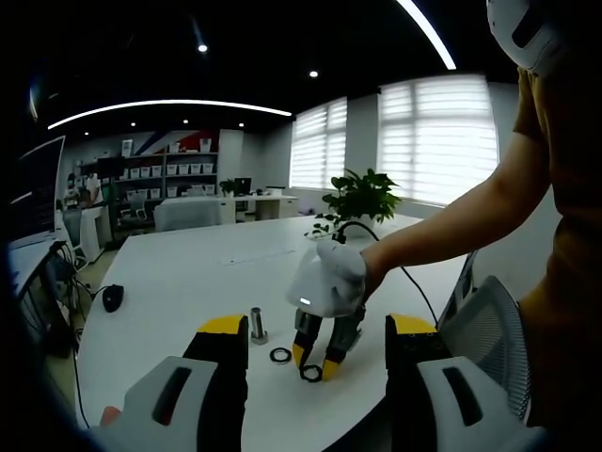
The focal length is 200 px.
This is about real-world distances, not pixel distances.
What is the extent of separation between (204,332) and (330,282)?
0.385 ft

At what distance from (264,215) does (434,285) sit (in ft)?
10.474

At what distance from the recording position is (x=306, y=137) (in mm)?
4066

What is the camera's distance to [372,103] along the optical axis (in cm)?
255.4

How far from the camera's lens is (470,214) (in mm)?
202

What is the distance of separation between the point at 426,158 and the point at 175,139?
17.363 ft

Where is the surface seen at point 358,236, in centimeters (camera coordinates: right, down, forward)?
(26.1, 3.1, 105.6)

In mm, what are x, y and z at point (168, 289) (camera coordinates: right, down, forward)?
(-372, 153, 409)

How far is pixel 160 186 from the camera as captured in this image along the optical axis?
351.2cm

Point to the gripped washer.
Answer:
[310, 374]

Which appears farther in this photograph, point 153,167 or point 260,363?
point 153,167

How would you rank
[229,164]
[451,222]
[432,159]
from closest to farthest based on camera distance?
1. [451,222]
2. [432,159]
3. [229,164]

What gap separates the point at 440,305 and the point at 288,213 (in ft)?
10.607

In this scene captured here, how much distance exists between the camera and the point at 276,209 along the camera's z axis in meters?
3.375

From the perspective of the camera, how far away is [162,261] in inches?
22.00

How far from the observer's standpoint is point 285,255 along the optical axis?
2.393ft

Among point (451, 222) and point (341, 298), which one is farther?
point (451, 222)

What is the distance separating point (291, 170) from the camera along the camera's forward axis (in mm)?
4572
